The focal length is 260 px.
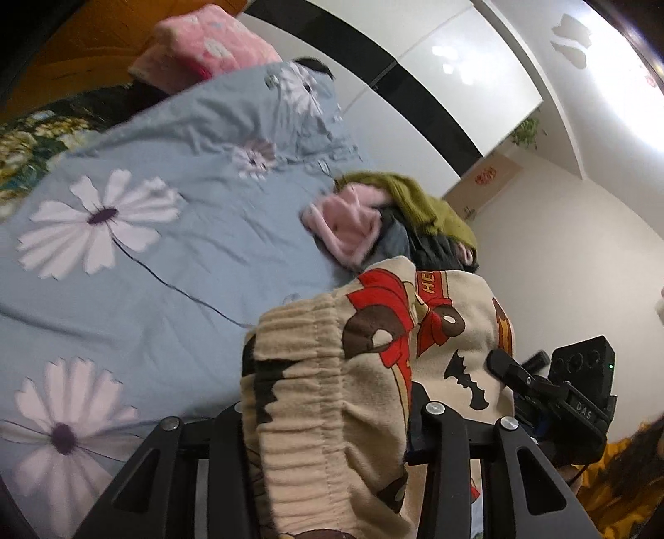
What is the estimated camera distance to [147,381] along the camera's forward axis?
6.41 inches

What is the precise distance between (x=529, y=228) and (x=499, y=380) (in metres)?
2.966

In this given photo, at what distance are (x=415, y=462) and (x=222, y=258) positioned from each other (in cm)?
32.1

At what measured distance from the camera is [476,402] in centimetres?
13.6

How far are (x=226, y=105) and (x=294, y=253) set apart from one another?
12.74 inches

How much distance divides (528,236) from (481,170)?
1.323m

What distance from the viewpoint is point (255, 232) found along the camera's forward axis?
0.384 metres

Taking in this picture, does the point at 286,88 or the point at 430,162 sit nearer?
the point at 286,88

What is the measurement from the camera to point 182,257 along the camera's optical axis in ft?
0.877

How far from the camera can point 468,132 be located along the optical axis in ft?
4.892

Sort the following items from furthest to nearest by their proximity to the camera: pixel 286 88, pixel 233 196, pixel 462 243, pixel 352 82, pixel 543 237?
pixel 543 237 > pixel 352 82 > pixel 462 243 > pixel 286 88 > pixel 233 196

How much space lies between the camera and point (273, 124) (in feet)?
1.524

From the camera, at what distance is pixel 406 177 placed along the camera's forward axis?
56.8 centimetres

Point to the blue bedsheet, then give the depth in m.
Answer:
(145, 257), 0.229 m

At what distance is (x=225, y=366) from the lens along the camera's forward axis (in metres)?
0.232

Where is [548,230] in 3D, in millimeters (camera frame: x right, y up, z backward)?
(2254, 658, -1975)

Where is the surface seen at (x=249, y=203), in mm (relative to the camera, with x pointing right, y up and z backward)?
(-150, 152, -403)

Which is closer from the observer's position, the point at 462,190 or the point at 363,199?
the point at 363,199
